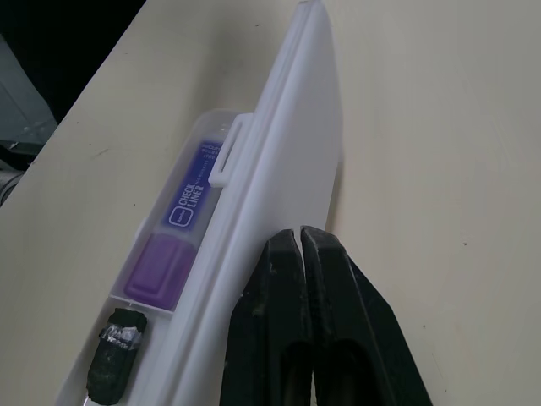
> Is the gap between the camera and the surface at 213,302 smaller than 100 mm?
yes
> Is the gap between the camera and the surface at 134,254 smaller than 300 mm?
yes
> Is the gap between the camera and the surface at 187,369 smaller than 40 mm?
no
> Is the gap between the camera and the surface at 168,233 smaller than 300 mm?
yes
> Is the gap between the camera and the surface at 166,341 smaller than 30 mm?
no
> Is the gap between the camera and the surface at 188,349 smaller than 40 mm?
no
